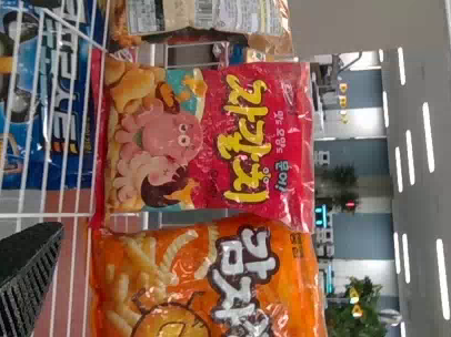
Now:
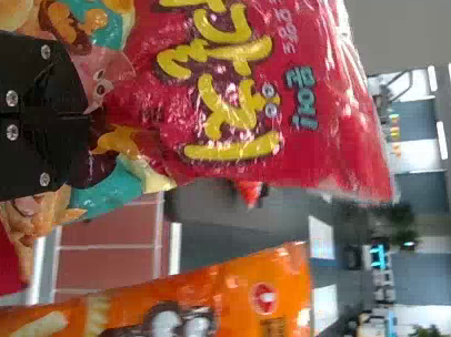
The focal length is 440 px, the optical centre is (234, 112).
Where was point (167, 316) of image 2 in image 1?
[247, 231]
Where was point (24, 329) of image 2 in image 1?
[180, 237]
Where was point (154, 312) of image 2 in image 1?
[241, 229]
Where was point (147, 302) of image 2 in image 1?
[236, 225]
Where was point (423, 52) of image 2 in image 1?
[374, 38]
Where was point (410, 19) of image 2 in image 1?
[365, 11]
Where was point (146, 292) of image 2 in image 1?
[234, 220]
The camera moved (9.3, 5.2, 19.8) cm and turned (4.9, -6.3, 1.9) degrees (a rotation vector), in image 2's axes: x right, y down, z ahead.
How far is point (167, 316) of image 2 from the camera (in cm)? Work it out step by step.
Match in image 1: (247, 231)
Lens distortion: small
Without the rotation = (247, 231) rotated by (-4.9, 6.3, -1.9) degrees = (302, 273)
Disparity in x = 302 - 167 = 135 px
Pixels from centre = 302 - 234 = 68 px
Depth = (focal length * move right - pixels from centre * move ahead) / disparity = (440 * 9.3 - 68 * 19.8) / 135 = (4092 - 1346.4) / 135 = 2745.6 / 135 = 20.3 cm
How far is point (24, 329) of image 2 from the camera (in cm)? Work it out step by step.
Match in image 1: (180, 237)
Lens distortion: small
Without the rotation = (180, 237) rotated by (-4.9, 6.3, -1.9) degrees = (233, 279)
Disparity in x = 233 - 24 = 209 px
Pixels from centre = 233 - 234 = -1 px
Depth = (focal length * move right - pixels from centre * move ahead) / disparity = (440 * 9.3 - (-1) * 19.8) / 209 = (4092 - (-19.8)) / 209 = 4111.8 / 209 = 19.7 cm
